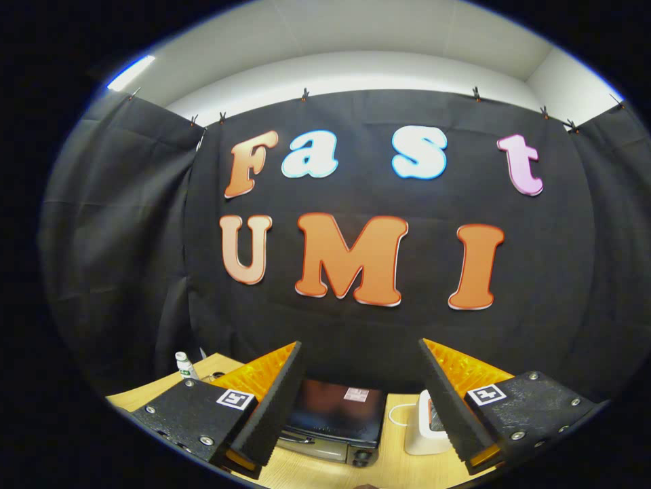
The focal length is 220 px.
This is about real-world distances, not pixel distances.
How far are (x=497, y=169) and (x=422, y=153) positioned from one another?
247 millimetres

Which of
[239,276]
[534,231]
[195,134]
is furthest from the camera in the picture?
[195,134]

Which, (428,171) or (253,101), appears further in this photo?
(253,101)

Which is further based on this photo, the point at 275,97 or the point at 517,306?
the point at 275,97

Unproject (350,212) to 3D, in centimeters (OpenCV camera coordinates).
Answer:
(7.3, -11.2, 66.3)

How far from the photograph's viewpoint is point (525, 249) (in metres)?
0.450

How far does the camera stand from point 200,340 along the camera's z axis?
3.157 ft

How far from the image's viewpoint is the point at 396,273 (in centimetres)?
60.1

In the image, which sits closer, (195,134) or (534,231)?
(534,231)

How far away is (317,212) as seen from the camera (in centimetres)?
70.6

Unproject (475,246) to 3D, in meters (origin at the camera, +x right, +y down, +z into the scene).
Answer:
(0.411, 0.004, 0.517)

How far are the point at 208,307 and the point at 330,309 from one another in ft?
2.098

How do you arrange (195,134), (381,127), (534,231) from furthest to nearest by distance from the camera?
1. (195,134)
2. (381,127)
3. (534,231)

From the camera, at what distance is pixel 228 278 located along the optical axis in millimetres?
863

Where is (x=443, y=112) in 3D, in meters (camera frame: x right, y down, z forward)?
(0.381, -0.538, 0.560)

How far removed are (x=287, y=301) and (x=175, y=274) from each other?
0.667 meters

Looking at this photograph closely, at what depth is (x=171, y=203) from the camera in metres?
0.975

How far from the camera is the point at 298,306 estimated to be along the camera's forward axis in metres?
0.722

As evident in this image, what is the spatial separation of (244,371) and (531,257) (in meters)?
0.728

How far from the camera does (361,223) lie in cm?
64.8

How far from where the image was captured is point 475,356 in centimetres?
48.4

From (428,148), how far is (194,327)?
4.599 ft

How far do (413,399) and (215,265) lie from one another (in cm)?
95.7
